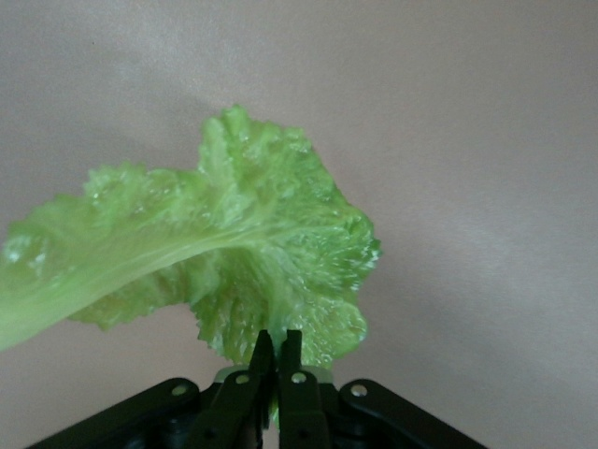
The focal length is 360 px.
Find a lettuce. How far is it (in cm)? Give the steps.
Pixel: (249, 238)
Opposite edges: (16, 221), (378, 242)
Span in pixels = sqrt((378 - 16)**2 + (242 - 221)**2) = 363 px
Physical span ~ 13.6 cm
Distance from the camera = focal length * physical span / span in pixels = 360 * 13.6 / 363 = 13.5 cm
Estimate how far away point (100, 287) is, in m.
0.122
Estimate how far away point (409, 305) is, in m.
0.204
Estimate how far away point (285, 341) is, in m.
0.151
